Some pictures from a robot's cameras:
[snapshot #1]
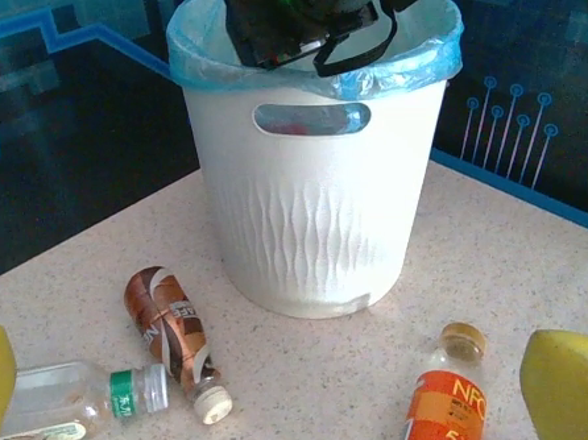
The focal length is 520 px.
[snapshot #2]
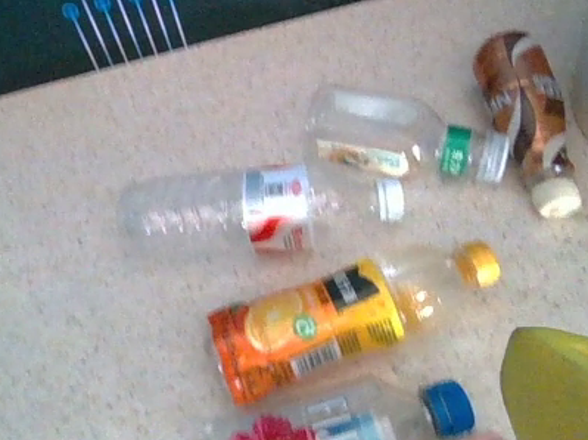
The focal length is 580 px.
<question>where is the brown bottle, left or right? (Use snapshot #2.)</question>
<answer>right</answer>
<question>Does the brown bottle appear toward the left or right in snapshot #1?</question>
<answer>left</answer>
